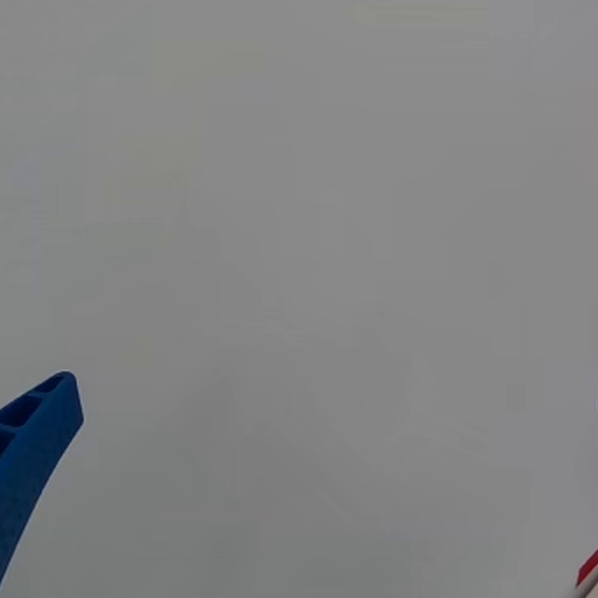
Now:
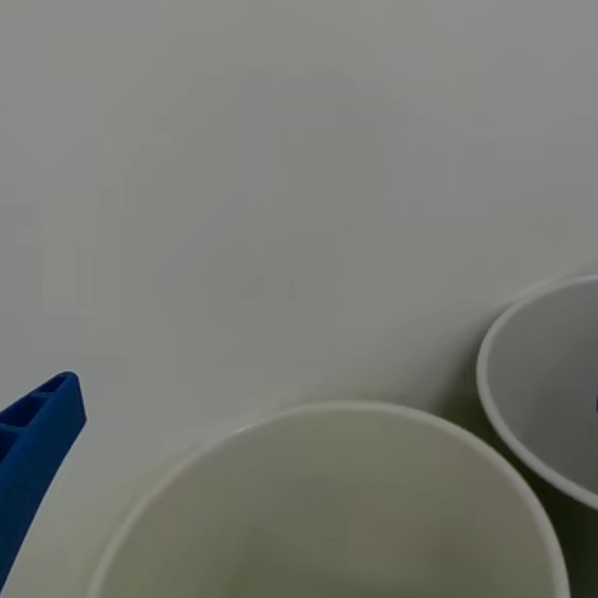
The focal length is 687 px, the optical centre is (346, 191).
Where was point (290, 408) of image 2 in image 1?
out of view
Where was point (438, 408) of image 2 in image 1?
out of view
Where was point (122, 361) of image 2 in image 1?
out of view
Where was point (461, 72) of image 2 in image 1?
out of view
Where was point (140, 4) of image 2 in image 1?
out of view
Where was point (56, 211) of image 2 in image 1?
out of view
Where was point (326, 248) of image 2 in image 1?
out of view
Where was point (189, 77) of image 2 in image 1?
out of view
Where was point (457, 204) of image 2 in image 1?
out of view
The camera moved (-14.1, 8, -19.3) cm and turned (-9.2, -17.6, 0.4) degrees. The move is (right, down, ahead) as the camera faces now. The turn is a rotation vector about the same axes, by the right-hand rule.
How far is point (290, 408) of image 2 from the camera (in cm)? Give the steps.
In image 1: out of view, so can't triangulate
Depth ≈ 38.4 cm
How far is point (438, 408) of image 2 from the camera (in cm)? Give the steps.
In image 1: out of view, so can't triangulate
Depth ≈ 45.4 cm
